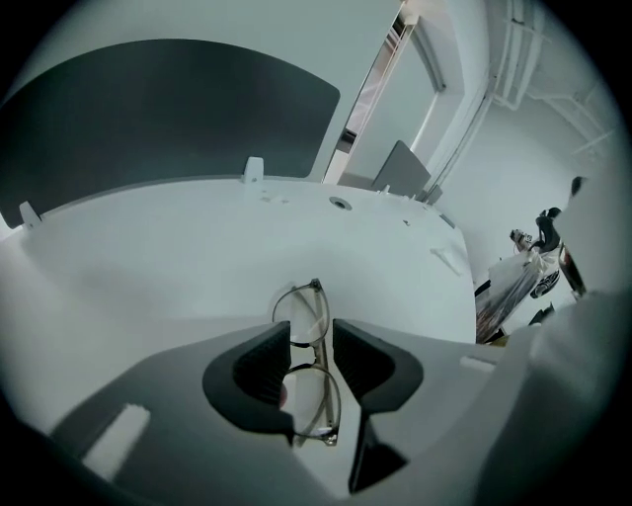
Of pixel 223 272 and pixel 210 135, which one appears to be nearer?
pixel 223 272

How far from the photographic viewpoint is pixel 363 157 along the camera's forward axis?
2.535 feet

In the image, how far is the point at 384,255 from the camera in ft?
0.97

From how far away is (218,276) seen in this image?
147 mm

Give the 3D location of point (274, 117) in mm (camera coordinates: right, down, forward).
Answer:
(-78, -262, 228)

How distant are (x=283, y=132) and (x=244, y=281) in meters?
0.30

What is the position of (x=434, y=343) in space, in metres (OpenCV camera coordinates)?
(0.172, 0.133, 0.160)

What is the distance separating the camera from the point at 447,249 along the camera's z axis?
0.54 m

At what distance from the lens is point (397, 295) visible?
22.8 cm

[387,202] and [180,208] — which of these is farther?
[387,202]

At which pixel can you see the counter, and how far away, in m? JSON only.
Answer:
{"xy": [178, 267], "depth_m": 0.133}

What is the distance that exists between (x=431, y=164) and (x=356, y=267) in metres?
1.48

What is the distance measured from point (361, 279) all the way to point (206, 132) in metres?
0.36

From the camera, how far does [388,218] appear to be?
1.526ft

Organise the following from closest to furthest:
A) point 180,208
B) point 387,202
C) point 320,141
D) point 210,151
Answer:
1. point 180,208
2. point 210,151
3. point 320,141
4. point 387,202

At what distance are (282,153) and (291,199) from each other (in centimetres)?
11.0

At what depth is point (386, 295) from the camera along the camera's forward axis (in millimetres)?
219

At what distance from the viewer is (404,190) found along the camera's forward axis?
823 millimetres
